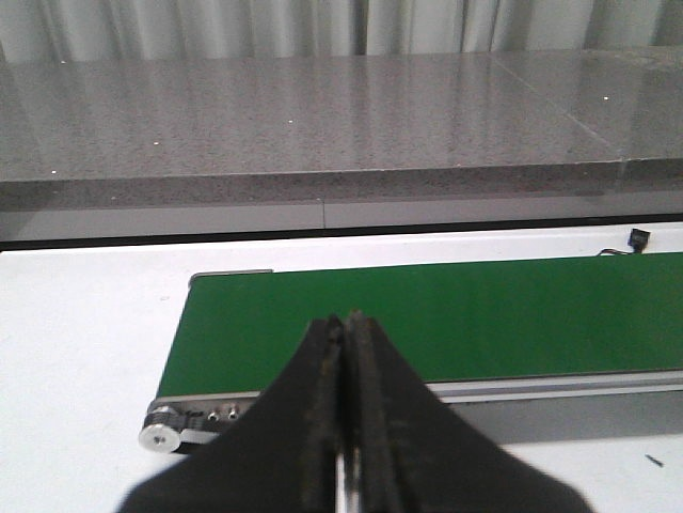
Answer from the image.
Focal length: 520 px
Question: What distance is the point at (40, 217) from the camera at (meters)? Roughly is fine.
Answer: Estimated at 0.66m.

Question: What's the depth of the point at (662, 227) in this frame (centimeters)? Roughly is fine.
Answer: The depth is 69cm.

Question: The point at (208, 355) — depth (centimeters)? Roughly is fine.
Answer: About 41cm from the camera.

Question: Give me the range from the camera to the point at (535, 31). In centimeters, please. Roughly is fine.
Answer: 123cm from the camera.

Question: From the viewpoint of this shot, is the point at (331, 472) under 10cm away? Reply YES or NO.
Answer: YES

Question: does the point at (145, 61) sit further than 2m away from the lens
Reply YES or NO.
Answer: NO

